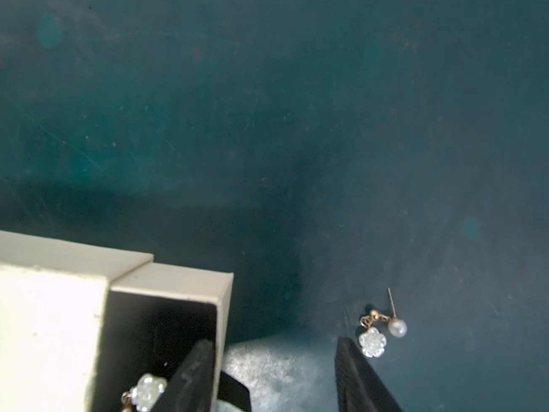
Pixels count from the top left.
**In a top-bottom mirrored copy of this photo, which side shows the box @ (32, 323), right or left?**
left

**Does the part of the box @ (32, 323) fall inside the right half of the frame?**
no

